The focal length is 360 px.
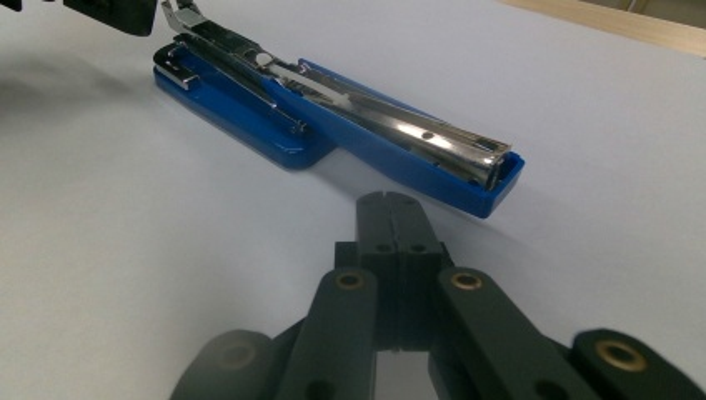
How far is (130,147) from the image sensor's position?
184 millimetres

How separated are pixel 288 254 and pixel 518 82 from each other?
166mm

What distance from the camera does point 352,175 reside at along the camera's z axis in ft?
0.54

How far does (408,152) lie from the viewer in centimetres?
12.4

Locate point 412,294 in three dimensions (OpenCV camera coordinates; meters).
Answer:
(0.012, 0.019, 0.073)

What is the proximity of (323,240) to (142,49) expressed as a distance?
212mm

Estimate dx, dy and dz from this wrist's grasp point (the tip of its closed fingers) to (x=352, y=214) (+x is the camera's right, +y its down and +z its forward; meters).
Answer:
(-0.009, 0.000, 0.039)

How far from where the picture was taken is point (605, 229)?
5.62 inches

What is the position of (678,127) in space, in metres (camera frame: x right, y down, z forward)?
(0.164, -0.036, 0.180)

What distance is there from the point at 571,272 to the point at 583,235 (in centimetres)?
1.9

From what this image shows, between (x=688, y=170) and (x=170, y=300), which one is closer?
(x=170, y=300)

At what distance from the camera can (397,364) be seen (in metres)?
0.11

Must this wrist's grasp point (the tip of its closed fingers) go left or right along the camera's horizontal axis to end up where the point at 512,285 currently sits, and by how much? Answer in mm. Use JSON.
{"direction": "right", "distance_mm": 48}

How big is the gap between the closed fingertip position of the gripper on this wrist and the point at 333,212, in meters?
0.04

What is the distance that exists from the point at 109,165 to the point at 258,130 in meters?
0.08

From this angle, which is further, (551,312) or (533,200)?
(533,200)

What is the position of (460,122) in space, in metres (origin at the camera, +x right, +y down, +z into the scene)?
(0.056, -0.040, 0.188)

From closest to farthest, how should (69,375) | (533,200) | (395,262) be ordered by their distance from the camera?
(395,262), (69,375), (533,200)

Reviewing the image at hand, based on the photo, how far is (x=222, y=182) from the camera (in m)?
0.17

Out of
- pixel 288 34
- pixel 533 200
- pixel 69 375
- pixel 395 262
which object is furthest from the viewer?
pixel 288 34

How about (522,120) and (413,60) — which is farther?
(413,60)

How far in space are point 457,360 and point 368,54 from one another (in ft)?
0.70

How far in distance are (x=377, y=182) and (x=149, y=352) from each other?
0.11 m

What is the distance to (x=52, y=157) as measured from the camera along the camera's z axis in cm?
18.2

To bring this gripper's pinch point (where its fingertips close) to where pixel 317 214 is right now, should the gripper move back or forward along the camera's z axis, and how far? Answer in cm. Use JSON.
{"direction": "forward", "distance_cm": 4.0}

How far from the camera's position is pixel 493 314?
0.190ft

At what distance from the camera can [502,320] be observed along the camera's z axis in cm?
5.6
